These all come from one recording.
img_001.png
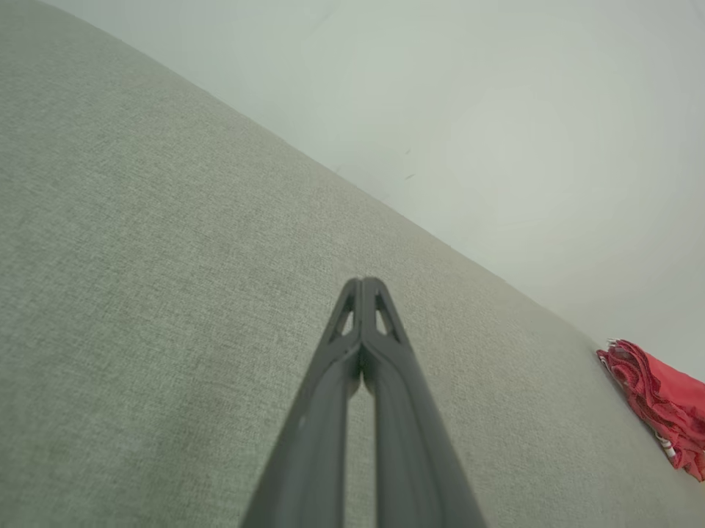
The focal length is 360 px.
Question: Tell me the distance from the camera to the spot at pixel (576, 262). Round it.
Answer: 76 centimeters.

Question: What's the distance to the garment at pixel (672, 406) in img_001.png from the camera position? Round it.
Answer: The camera is 43 centimeters from the garment at pixel (672, 406) in img_001.png.

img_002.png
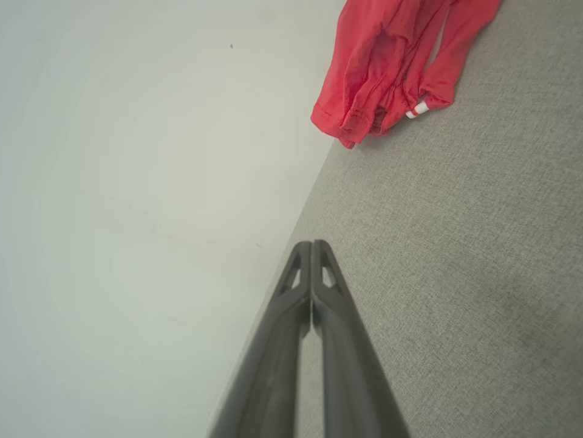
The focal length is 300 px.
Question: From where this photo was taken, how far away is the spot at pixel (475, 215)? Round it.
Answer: It's 14 centimeters away.

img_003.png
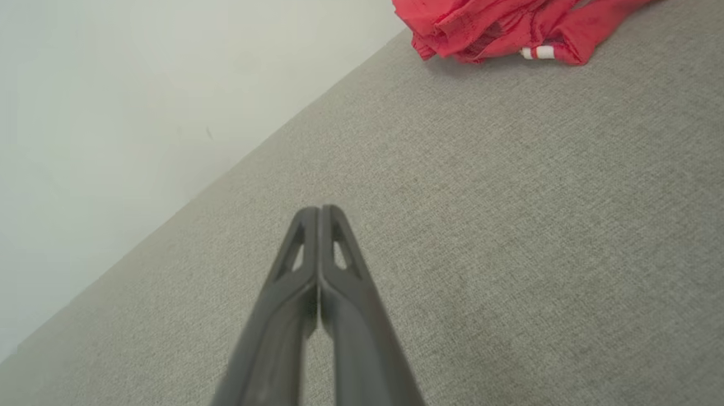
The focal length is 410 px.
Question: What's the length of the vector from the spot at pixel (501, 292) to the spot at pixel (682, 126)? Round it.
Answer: I'd say 10 centimeters.

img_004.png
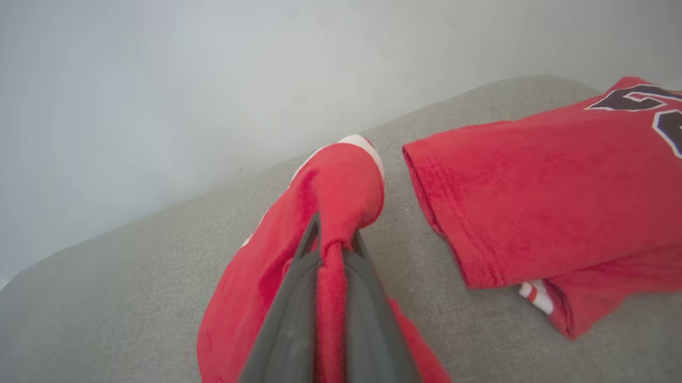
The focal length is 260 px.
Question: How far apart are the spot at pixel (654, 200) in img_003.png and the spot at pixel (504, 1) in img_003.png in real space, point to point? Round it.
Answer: About 13 centimeters, straight-line.

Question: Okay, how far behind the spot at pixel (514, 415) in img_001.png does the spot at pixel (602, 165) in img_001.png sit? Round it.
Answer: 36 centimeters more distance.

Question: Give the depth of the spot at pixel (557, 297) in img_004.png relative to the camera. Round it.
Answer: I'd say 12 centimeters.

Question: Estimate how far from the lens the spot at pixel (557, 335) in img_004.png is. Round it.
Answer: Maybe 12 centimeters.

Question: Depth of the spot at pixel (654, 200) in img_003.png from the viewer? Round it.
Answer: About 16 centimeters from the camera.

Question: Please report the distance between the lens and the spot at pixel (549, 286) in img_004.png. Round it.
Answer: 12 centimeters or so.

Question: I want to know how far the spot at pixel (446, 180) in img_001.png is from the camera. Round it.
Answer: It's roughly 65 centimeters from the lens.

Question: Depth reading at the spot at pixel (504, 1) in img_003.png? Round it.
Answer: Roughly 23 centimeters from the viewpoint.

